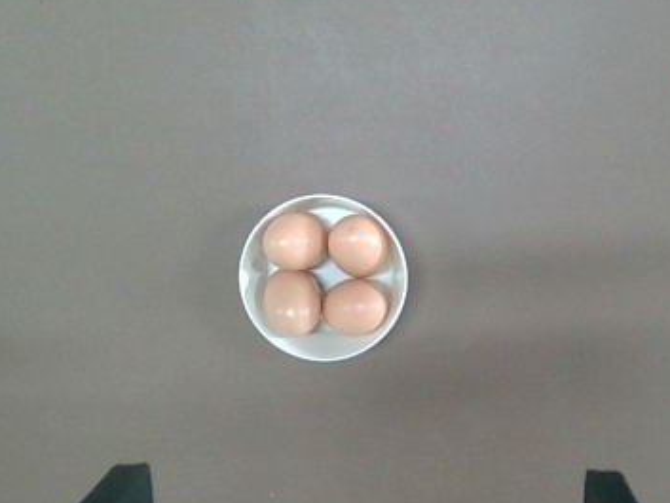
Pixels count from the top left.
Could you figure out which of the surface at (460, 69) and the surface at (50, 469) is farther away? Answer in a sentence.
Ranking the surface at (460, 69) and the surface at (50, 469) by depth, the farther comes out as the surface at (50, 469).
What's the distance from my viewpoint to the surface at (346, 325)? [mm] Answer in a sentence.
The surface at (346, 325) lies at roughly 527 mm from the camera.
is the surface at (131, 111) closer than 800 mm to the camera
Yes
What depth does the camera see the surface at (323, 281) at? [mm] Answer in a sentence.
The surface at (323, 281) is at a depth of 546 mm.
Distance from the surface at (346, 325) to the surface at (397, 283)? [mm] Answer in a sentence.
The estimated distance from the surface at (346, 325) to the surface at (397, 283) is 47 mm.
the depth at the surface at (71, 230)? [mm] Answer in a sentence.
The surface at (71, 230) appears at a camera distance of 592 mm.
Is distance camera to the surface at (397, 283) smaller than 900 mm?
Yes
